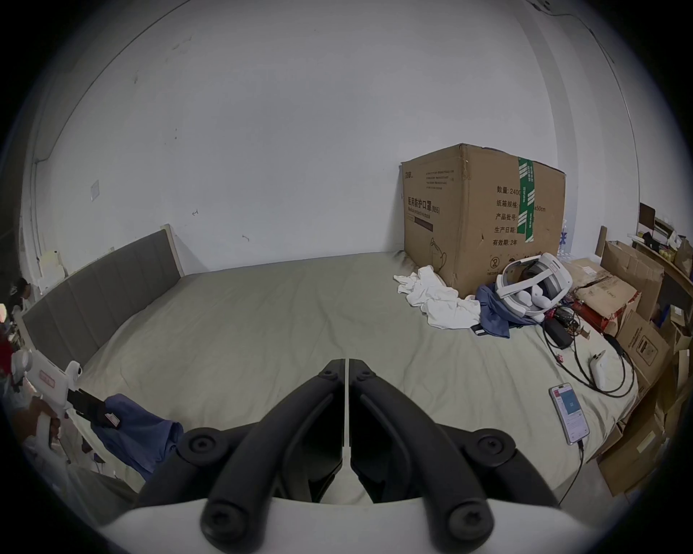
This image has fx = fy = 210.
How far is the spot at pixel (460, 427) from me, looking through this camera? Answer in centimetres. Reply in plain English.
26.2 cm or so.

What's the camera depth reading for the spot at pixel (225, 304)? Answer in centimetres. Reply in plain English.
It's roughly 73.8 cm from the lens.

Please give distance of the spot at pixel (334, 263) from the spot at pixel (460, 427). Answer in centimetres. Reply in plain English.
89.6 cm

